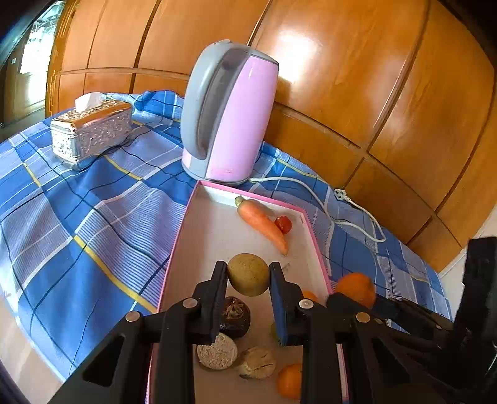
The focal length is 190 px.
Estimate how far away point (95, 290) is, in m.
0.135
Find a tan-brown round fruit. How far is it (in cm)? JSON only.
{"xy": [247, 269], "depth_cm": 10.9}
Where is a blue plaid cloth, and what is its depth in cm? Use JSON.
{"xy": [87, 240], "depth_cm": 16.4}
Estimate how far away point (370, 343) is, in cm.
4.8
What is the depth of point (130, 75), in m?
0.435
